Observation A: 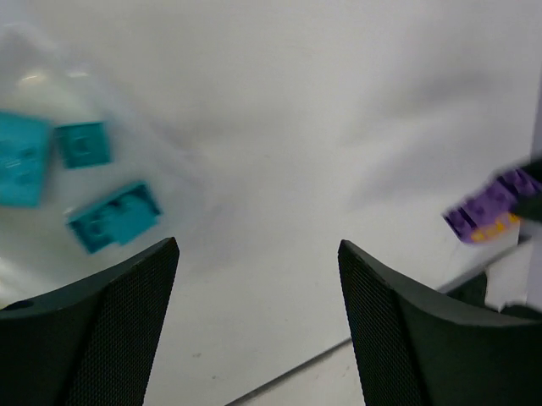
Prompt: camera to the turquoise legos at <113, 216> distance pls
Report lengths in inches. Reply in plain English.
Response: The distance from the camera to the turquoise legos at <113, 216> is 10.1 inches.

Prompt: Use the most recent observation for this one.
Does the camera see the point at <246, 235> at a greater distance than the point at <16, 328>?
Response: Yes.

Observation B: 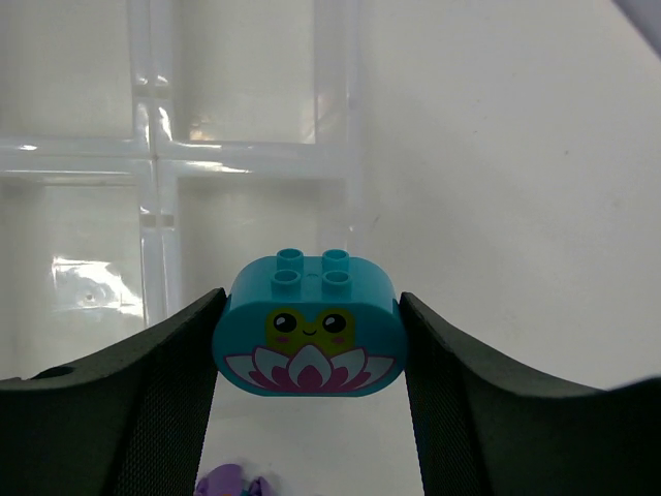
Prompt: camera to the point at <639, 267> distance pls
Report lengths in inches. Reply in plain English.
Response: The distance between the lens and the point at <639, 267> is 16.4 inches.

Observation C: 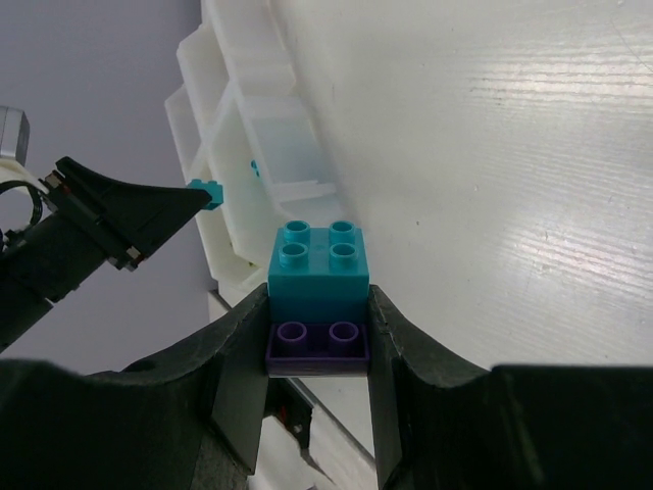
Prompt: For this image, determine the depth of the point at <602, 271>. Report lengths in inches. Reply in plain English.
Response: Looking through the camera, the point at <602, 271> is about 8.7 inches away.

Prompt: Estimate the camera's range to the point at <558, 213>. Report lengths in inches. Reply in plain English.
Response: Along the camera's viewing axis, the point at <558, 213> is 9.3 inches out.

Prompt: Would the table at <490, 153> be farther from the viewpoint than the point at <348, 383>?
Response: No.

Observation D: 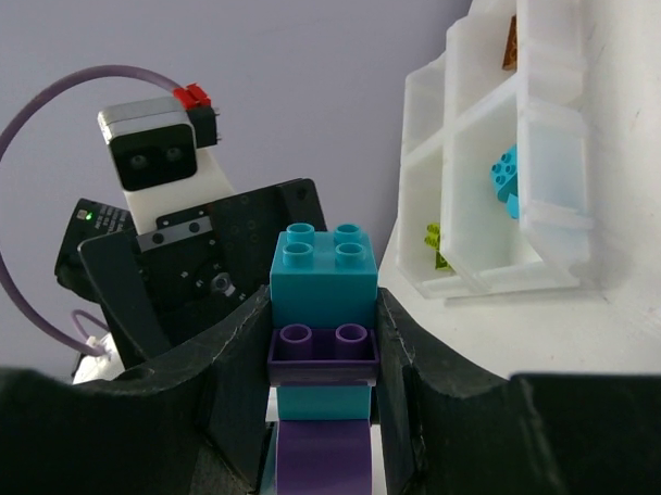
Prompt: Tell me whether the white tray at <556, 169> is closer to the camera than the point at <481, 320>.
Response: Yes.

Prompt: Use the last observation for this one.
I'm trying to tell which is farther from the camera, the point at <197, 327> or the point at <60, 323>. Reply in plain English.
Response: When the point at <197, 327> and the point at <60, 323> are compared by camera distance, the farther is the point at <60, 323>.

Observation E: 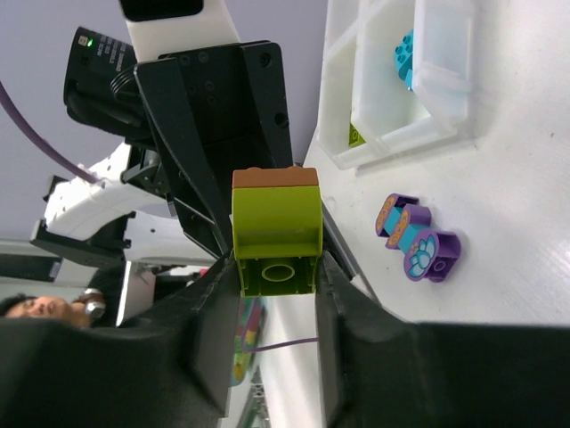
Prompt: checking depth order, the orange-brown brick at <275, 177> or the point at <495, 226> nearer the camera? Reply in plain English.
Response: Between the point at <495, 226> and the orange-brown brick at <275, 177>, the nearer to the camera turns out to be the orange-brown brick at <275, 177>.

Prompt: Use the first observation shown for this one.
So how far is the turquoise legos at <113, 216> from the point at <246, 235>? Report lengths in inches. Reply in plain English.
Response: The real-world distance between the turquoise legos at <113, 216> and the point at <246, 235> is approximately 5.5 inches.

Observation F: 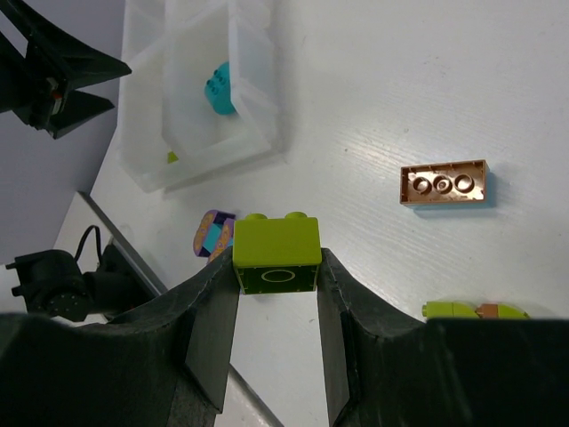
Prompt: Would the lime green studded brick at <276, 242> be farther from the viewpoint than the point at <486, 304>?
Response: No.

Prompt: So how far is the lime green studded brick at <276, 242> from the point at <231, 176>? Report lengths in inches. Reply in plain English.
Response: Measured point to point, the lime green studded brick at <276, 242> and the point at <231, 176> are 13.5 inches apart.

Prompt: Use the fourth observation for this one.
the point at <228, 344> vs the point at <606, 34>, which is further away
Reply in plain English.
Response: Measured from the camera, the farther of the point at <228, 344> and the point at <606, 34> is the point at <606, 34>.

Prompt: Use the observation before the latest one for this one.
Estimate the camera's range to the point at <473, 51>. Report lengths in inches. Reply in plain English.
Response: The point at <473, 51> appears at a camera distance of 15.0 inches.

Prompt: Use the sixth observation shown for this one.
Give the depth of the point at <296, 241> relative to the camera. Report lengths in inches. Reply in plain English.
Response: The estimated depth of the point at <296, 241> from the camera is 5.1 inches.

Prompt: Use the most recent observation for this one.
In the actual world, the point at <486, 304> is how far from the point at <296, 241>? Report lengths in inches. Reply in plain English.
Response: In the real scene, the point at <486, 304> and the point at <296, 241> are separated by 7.3 inches, point to point.

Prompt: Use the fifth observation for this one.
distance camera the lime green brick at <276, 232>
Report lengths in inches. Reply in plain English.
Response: Along the camera's viewing axis, the lime green brick at <276, 232> is 5.1 inches out.

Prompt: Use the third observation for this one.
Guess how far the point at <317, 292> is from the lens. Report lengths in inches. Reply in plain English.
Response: The point at <317, 292> appears at a camera distance of 4.9 inches.

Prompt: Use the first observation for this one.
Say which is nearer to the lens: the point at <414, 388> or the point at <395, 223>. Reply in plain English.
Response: Between the point at <395, 223> and the point at <414, 388>, the nearer to the camera turns out to be the point at <414, 388>.

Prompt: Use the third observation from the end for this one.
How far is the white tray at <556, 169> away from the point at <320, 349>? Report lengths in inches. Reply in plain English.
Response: Measured point to point, the white tray at <556, 169> and the point at <320, 349> are 12.6 inches apart.

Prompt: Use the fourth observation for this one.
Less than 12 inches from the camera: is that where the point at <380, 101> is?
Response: No.

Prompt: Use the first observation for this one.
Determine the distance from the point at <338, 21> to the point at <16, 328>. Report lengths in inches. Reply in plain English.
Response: The point at <338, 21> and the point at <16, 328> sit about 15.7 inches from each other.

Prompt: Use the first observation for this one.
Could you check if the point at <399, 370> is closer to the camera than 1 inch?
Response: No.

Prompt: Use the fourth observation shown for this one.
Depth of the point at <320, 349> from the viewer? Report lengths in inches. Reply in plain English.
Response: The camera is separated from the point at <320, 349> by 5.1 inches.

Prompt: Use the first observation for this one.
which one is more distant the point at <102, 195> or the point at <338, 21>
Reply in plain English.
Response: Out of the point at <102, 195> and the point at <338, 21>, the one further from the camera is the point at <338, 21>.

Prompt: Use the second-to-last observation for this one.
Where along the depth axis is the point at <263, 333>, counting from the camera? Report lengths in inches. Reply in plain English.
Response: In camera coordinates, the point at <263, 333> has a depth of 37.3 inches.

